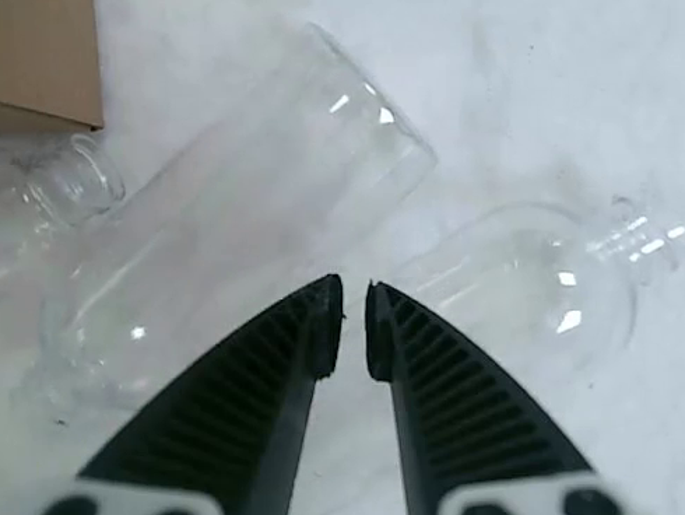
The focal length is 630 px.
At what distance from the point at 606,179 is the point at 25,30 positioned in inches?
5.62

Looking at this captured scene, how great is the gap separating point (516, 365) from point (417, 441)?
0.08 metres

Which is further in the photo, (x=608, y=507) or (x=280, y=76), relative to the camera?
(x=280, y=76)

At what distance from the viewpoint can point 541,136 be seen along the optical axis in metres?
0.16

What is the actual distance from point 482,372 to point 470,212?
0.218 ft

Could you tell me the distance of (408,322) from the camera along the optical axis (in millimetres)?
125

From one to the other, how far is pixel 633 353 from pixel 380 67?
0.10 meters

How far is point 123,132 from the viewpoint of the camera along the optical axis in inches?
6.92

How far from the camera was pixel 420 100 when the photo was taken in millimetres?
166

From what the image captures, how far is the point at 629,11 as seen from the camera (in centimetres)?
15.8

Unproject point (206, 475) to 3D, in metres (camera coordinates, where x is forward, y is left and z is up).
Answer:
(0.088, 0.018, -0.029)

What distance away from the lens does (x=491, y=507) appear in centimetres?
7.9

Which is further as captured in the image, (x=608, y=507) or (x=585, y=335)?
(x=585, y=335)

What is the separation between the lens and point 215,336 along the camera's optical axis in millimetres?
177

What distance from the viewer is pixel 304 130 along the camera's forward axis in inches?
6.69

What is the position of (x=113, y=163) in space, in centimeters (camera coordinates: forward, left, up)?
(17.7, 6.2, 2.6)

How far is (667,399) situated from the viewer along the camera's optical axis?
0.537ft

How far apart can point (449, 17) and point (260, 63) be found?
5.2cm

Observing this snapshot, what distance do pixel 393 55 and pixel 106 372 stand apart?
0.12 m

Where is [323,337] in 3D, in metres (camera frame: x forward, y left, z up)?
(0.126, 0.004, -0.016)
